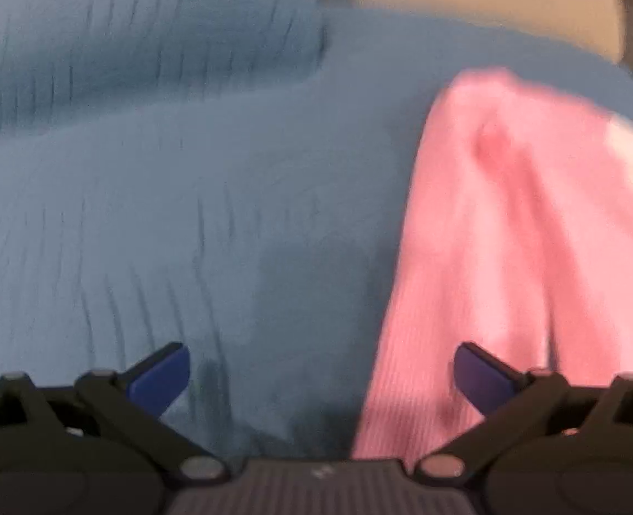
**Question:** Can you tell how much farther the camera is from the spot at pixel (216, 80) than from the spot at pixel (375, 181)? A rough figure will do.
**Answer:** about 99mm

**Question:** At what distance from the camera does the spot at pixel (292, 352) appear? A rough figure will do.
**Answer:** about 180mm

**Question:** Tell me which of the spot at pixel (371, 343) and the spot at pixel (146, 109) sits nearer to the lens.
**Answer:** the spot at pixel (371, 343)

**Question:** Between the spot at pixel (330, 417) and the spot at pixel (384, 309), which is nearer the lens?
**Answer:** the spot at pixel (330, 417)

